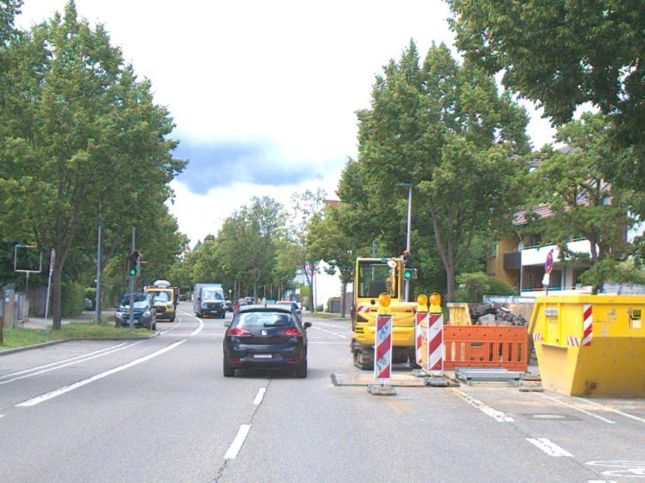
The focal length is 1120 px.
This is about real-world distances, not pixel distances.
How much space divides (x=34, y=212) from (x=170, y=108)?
6.60 m

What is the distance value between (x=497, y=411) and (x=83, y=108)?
30.5 metres

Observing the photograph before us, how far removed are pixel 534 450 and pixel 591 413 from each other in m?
4.36

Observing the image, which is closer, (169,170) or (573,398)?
(573,398)

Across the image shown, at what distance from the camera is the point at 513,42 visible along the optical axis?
1882 cm

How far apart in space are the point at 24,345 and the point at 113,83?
41.0ft

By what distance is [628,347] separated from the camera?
1869 cm

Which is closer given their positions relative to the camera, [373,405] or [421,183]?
[373,405]

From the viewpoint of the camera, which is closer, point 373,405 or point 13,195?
point 373,405

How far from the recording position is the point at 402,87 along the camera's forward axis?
4894cm

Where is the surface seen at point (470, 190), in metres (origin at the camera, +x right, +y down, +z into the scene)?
(6.56, -2.14, 50.01)

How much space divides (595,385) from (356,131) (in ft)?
108

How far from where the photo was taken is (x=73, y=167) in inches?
1527

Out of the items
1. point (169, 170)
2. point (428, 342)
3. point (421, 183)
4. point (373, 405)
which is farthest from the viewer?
point (421, 183)

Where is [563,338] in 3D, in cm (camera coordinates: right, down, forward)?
(423, 162, 1973)

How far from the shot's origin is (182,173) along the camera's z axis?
42004 millimetres

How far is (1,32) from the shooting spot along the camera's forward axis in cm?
2015

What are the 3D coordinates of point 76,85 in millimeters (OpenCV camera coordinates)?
(-8946, -5402, 40887)

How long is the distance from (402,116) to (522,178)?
5.87 meters

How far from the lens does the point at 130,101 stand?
1689 inches

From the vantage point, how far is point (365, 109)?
50.9 metres

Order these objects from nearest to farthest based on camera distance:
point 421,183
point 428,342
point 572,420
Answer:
point 572,420 → point 428,342 → point 421,183

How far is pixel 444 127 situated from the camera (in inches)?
1921
